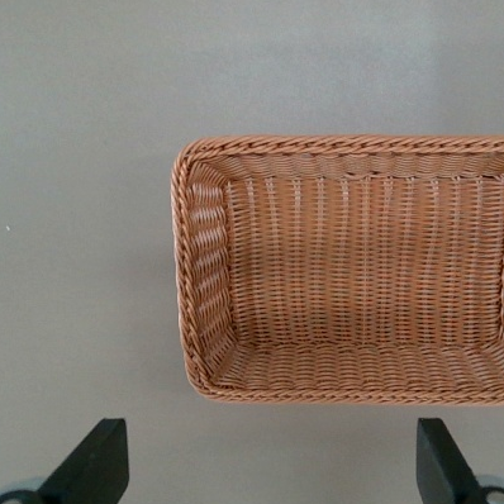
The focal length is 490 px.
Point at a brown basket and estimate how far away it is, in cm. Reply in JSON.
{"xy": [360, 269], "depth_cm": 48.8}
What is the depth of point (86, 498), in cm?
12.3
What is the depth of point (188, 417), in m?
0.53
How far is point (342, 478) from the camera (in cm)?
53.6
